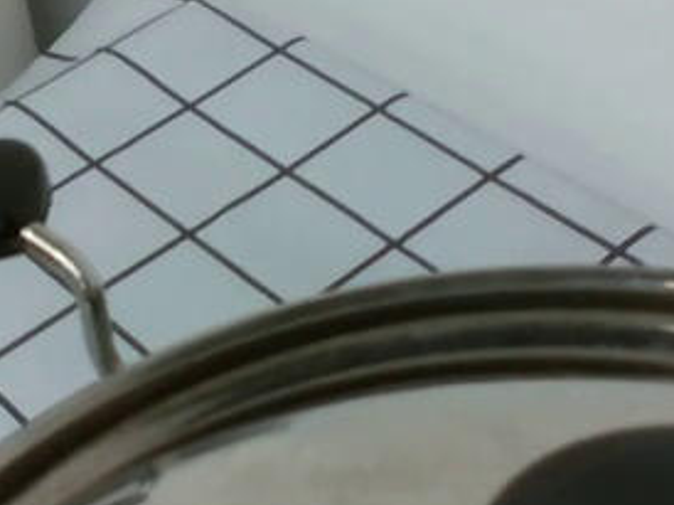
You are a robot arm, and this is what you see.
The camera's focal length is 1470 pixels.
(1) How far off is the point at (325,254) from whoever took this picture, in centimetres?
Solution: around 44.2 centimetres
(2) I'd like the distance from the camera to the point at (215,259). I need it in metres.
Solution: around 0.442 metres
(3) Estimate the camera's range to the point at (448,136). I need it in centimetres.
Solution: around 48.0 centimetres
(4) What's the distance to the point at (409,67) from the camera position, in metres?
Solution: around 0.536 metres
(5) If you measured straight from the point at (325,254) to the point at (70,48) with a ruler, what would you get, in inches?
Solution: around 6.0 inches
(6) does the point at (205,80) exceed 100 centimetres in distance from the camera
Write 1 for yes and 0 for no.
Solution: 0
